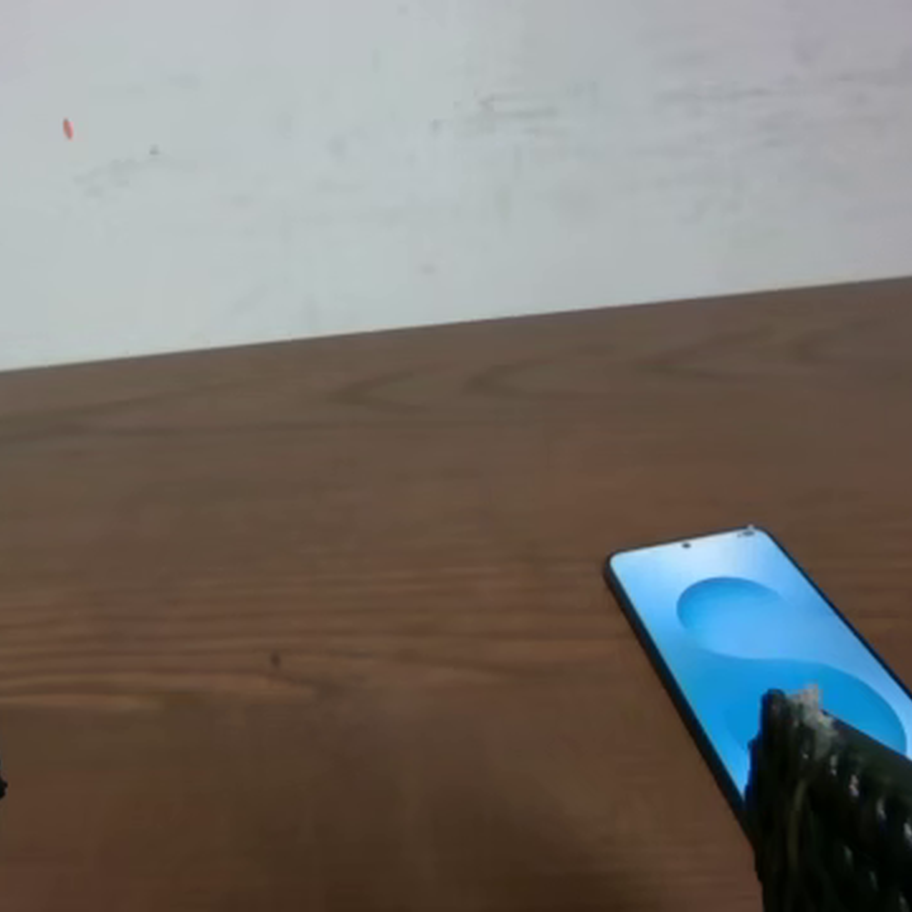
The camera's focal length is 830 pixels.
Straight-line range from the fingertips to the phone: 258 mm.
